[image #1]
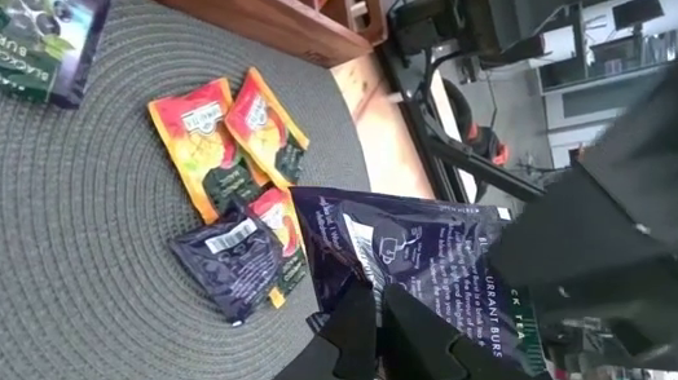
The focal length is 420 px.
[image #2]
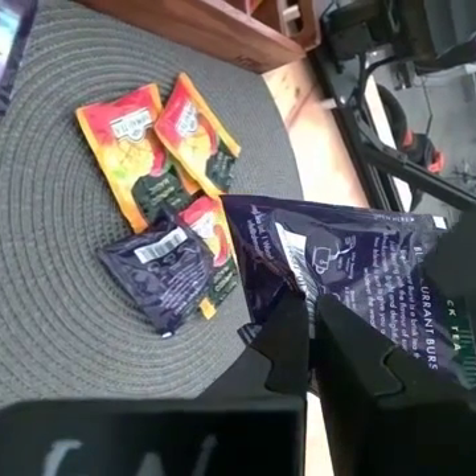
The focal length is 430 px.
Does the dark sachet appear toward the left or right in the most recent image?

left

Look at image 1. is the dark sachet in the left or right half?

left

